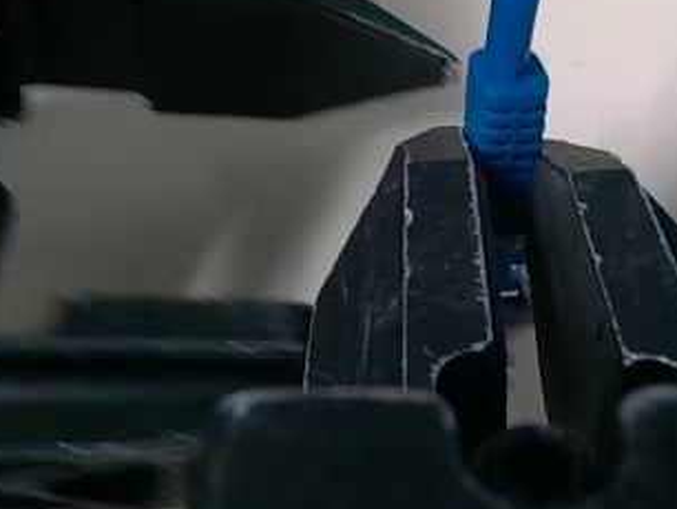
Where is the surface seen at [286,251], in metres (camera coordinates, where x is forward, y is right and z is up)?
(0.152, -0.008, 0.001)

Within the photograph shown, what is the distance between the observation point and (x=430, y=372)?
0.217ft

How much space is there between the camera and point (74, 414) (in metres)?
0.09

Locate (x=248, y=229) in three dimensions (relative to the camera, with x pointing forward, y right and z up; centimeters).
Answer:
(15.5, -1.5, 0.5)

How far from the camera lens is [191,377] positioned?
0.292 feet

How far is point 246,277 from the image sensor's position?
5.94 inches

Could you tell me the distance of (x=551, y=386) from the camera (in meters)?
0.08

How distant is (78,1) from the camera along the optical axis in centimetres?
13.7

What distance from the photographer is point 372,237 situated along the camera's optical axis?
0.08 metres

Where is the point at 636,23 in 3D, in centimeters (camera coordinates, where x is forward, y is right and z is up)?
(16.8, 6.0, 4.7)

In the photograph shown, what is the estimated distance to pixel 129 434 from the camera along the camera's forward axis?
8.8 centimetres

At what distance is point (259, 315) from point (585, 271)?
3.4 centimetres

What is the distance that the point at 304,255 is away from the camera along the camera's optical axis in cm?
15.1

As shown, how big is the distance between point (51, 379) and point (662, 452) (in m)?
0.06

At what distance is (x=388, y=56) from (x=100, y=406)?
0.265 feet
